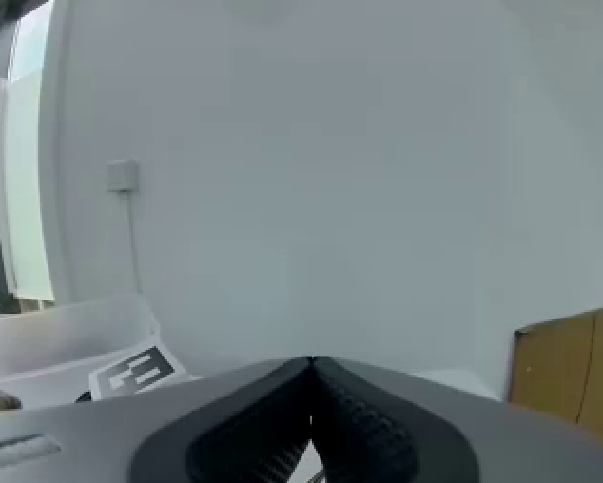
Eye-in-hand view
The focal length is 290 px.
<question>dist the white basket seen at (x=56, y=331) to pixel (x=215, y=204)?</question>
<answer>Best guess: 45.7 cm.</answer>
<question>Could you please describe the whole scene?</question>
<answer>A largely bare, pale wall fills most of the view, with a small white box and a cable running down from it on the left, near a bright window-like opening. Below, a white container and a black-and-white patterned marker are at the left, while a brown, cardboard-like object stands at the right. The dark, textured fingers of a gripper are visible at the bottom centre.</answer>
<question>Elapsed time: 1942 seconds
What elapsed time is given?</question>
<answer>The elapsed time given is 1942 seconds.</answer>
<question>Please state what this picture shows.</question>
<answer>The picture shows a view past a dark gripper towards a plain pale wall, with a white container and a black-and-white marker at the lower left and a brown, cardboard-like object at the lower right.</answer>
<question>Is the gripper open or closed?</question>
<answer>The gripper appears to be closed, as its fingertips meet.</answer>
